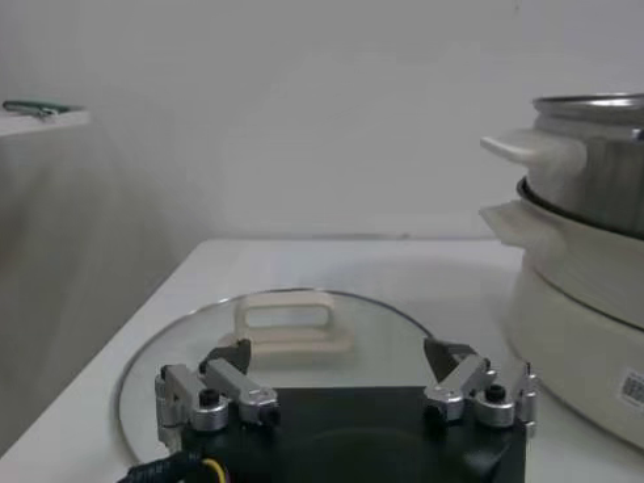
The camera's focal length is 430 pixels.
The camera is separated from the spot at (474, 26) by 583 millimeters.
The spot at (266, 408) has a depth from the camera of 147 millimeters.
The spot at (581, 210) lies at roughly 279 millimeters from the camera.
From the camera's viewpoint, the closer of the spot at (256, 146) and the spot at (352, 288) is the spot at (352, 288).
